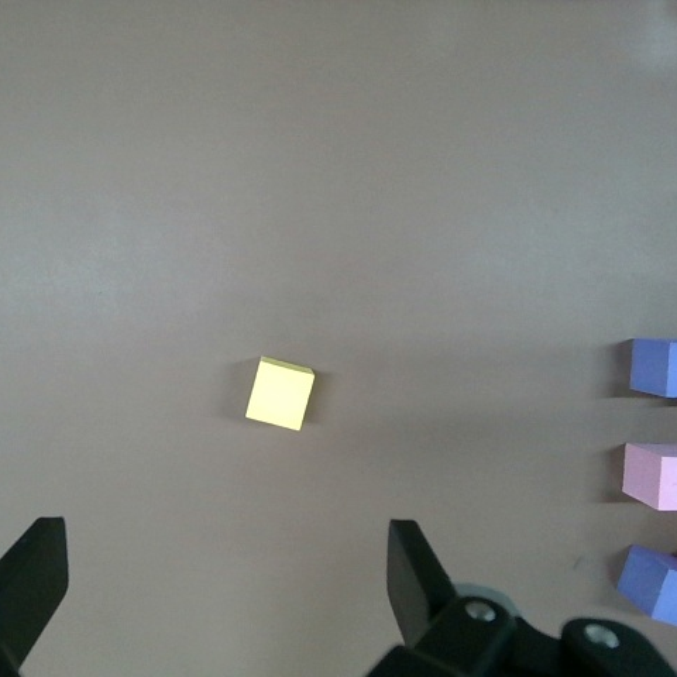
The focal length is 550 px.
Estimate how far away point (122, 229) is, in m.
0.635
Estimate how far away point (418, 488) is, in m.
0.651
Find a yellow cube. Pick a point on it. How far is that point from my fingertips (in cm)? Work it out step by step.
Where the fingertips would meet: at (226, 551), depth ≈ 16.4 cm
Yellow cube: at (279, 392), depth ≈ 58.3 cm
Ahead = object depth - fingertip depth = 58.3 - 16.4 = 41.9 cm
Right of the fingertips ≈ 3.0 cm
Down from the fingertips ≈ -1.1 cm
Distance = sqrt(ahead^2 + right^2 + down^2) = sqrt(41.9^2 + 3.0^2 + (-1.1)^2) = 42.0 cm
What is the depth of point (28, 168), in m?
0.632
